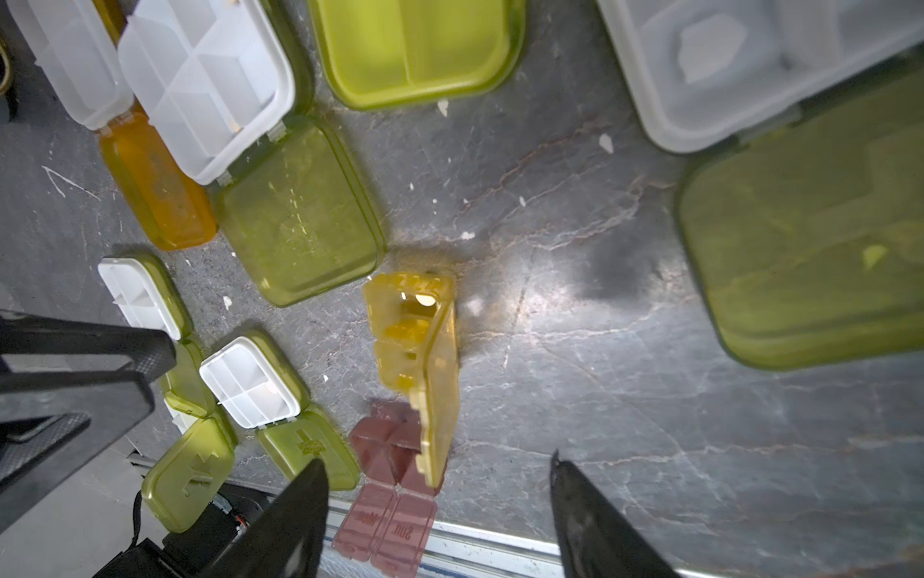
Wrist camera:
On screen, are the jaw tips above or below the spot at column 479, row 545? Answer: above
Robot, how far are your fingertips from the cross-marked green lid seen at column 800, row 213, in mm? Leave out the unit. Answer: 125
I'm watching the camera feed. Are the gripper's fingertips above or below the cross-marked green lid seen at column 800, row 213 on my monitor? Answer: below
